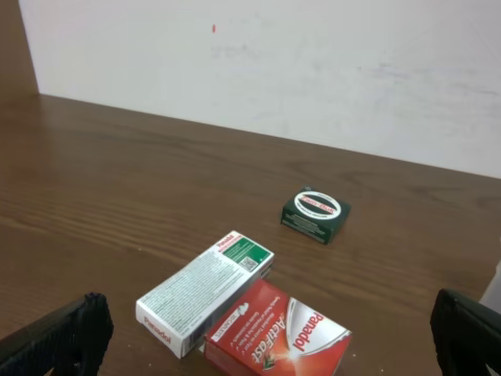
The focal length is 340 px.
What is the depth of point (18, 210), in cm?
37.1
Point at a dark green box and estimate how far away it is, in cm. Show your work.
Pixel: (315, 213)
Edges: (288, 200), (340, 226)
Apparent size = sqrt((340 - 288)^2 + (226 - 200)^2) = 58 px
True size ≈ 6.6 cm
Depth = focal length * true size / apparent size = 340 * 6.6 / 58 = 38.7 cm
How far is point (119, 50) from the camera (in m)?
0.596
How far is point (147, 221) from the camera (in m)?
0.379
